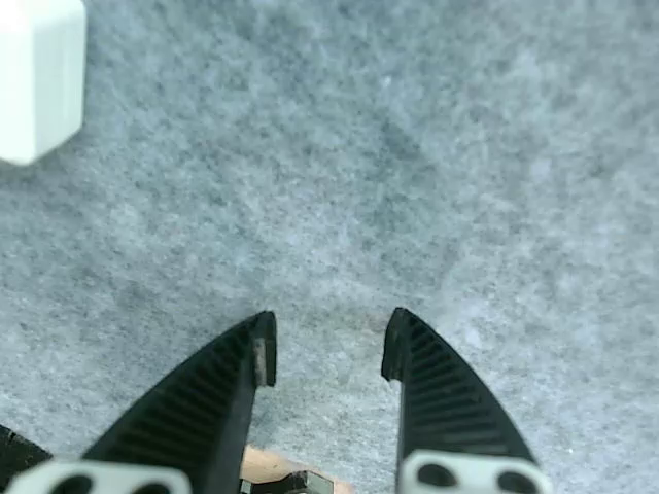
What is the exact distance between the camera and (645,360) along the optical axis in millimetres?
132

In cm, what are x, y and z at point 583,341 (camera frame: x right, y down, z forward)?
(7.2, 2.7, 13.0)

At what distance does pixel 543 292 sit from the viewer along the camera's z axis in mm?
121

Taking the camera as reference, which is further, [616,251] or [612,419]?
[612,419]

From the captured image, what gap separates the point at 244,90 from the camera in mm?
98

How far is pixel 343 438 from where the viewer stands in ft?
0.539

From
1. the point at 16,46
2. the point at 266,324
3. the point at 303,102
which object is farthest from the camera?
the point at 266,324

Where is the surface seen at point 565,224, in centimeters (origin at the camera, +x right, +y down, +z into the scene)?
(5.7, -0.4, 11.0)

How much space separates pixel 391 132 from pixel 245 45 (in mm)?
35

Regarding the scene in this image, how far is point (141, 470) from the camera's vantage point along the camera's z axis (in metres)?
0.074

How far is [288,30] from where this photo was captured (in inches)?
3.56

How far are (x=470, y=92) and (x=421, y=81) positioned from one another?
0.033ft

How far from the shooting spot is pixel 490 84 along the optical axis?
9.4 centimetres

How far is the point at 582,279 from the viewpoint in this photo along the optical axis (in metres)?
0.118

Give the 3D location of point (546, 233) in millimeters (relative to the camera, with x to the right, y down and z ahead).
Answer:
(53, -2, 111)

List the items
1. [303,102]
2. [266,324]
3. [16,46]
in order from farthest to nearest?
[266,324] → [303,102] → [16,46]

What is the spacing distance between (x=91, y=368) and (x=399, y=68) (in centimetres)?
13.0

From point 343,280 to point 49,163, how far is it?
0.252 feet

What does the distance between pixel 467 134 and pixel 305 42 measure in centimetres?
3.9

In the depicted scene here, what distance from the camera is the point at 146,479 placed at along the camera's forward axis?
0.236ft

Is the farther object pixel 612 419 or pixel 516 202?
pixel 612 419
